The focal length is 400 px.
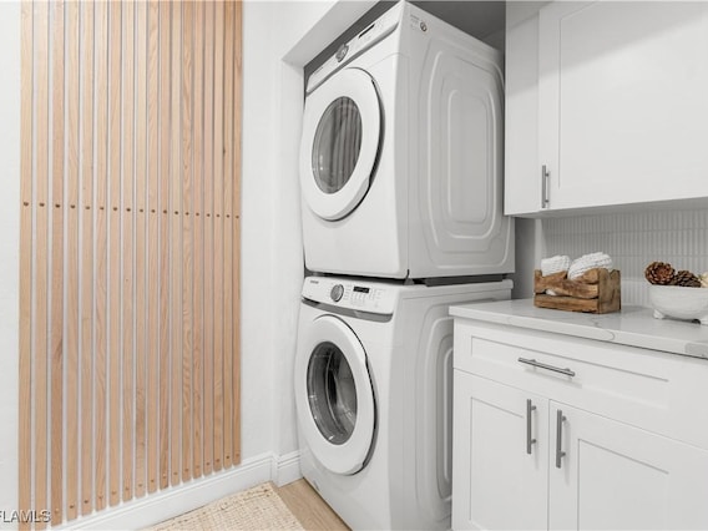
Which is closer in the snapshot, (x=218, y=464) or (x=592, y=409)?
(x=592, y=409)

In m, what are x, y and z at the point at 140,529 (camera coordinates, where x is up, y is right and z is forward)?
(-1.08, -0.87, 1.66)

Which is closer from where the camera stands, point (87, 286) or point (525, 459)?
point (525, 459)

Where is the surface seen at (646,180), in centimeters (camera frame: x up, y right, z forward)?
(26, 88, 120)

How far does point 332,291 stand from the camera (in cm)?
172

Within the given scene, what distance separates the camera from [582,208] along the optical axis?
1.39m

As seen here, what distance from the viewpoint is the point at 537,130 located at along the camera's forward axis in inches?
59.4

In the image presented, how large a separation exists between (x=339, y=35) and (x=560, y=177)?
112 centimetres

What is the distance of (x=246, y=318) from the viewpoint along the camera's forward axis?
1948mm

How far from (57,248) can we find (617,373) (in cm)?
183

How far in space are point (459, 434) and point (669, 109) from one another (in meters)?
1.22

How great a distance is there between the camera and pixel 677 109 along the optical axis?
1128mm

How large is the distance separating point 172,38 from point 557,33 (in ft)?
4.99

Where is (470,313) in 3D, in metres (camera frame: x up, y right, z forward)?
(-0.17, 0.40, 1.38)

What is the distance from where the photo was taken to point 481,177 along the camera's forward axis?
1675 mm

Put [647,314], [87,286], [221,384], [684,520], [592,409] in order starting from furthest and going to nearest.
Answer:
[221,384] > [87,286] > [647,314] > [592,409] > [684,520]

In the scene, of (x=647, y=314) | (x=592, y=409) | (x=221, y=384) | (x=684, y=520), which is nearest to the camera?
(x=684, y=520)

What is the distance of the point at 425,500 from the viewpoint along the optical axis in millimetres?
1503

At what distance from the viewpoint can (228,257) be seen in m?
1.87

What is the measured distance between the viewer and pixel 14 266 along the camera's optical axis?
56.0 inches

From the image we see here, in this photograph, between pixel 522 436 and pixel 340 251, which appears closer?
pixel 522 436

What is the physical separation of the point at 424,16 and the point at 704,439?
1.51 meters

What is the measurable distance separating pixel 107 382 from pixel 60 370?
164mm
